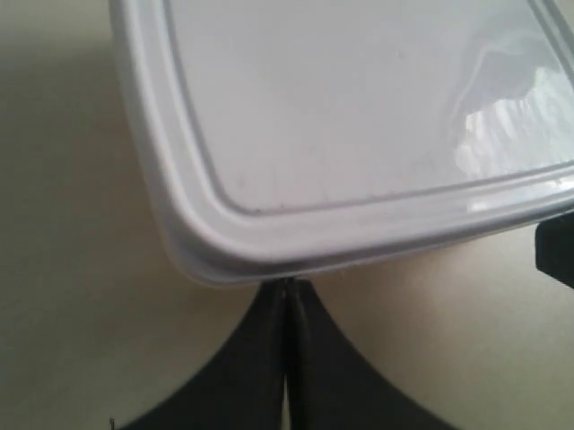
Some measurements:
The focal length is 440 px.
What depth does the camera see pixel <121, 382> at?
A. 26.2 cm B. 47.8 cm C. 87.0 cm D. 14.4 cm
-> D
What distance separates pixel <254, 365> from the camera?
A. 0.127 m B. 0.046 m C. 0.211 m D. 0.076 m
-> D
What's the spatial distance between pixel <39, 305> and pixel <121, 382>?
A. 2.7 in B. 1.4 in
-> B
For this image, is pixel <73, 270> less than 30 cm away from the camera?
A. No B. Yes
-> B
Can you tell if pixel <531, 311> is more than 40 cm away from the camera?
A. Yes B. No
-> B
